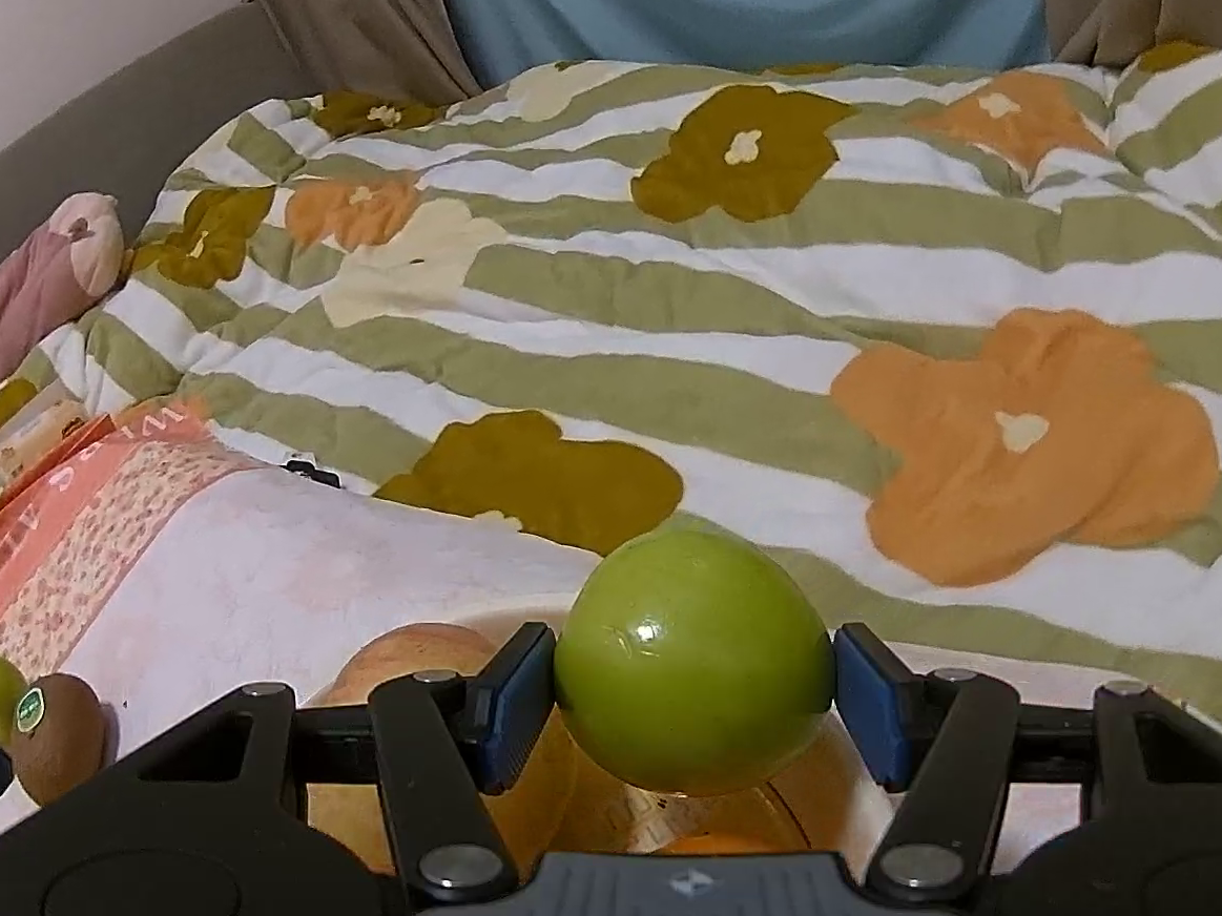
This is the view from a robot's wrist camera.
Toward the pink pillow at x=66, y=264, the green apple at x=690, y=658 must move in the image in this vertical direction: up.
For the green apple to get to the pink pillow at x=66, y=264, it must be dragged across the image to the left.
Judged by distance to the camera, the pink pillow at x=66, y=264 versus the green apple is farther.
